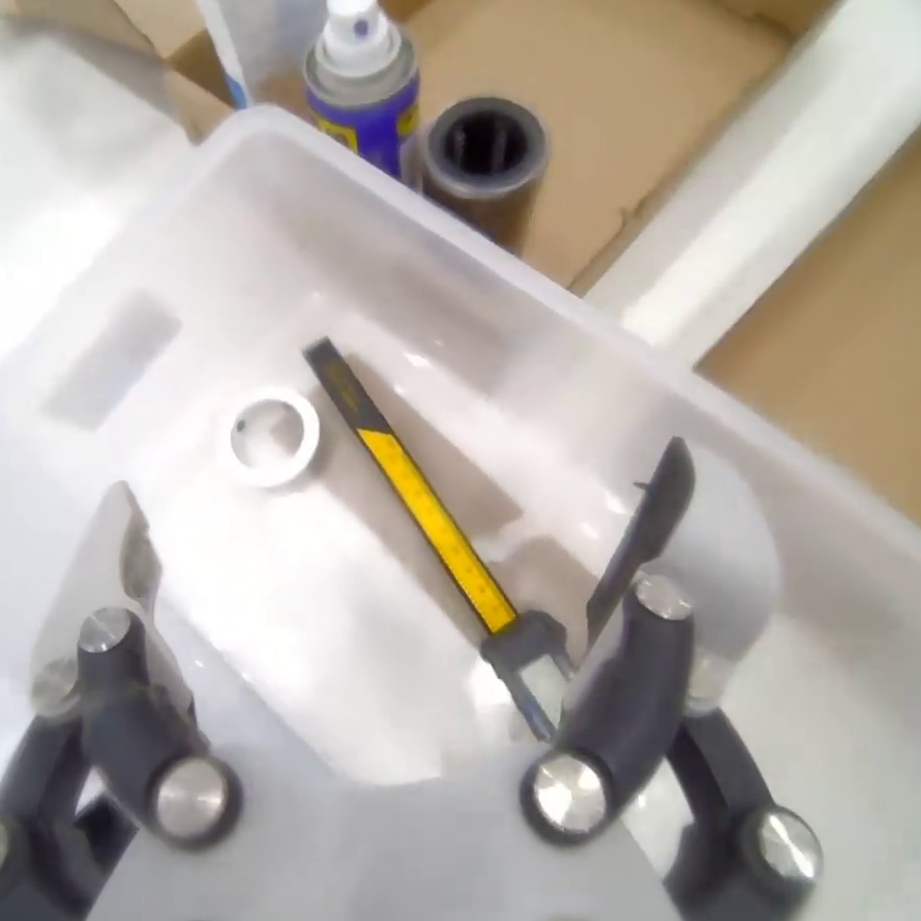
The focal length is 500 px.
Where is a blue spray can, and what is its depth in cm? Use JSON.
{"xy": [360, 89], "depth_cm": 17.5}
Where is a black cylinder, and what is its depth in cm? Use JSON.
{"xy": [485, 154], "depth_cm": 21.1}
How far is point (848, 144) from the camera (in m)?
0.260
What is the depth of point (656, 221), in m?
0.261
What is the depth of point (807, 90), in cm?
27.0
